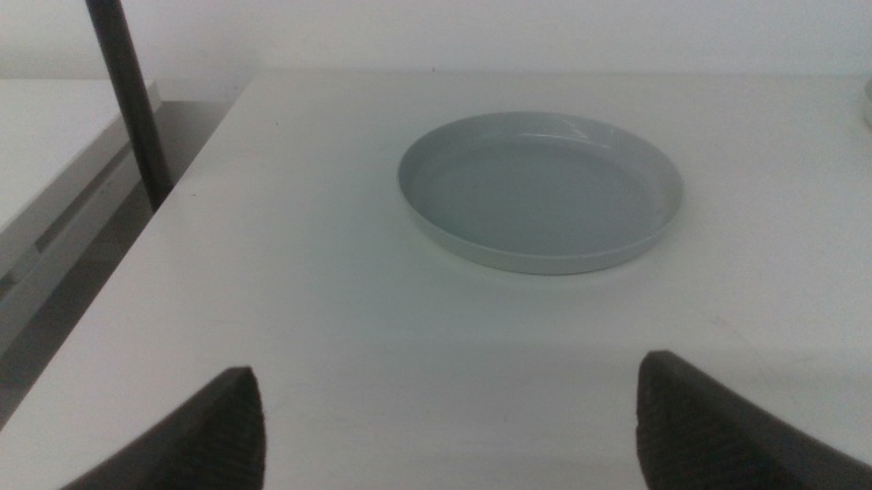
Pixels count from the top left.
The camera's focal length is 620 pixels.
Question: Which way should the end effector shift to line up with the dark pole at pixel <146, 155>, left or right?
A: left
B: right
Answer: A

Question: How much more must the gripper move forward for its fingers to be level with the dark pole at pixel <146, 155>?
A: 32 cm
B: 17 cm
Answer: A

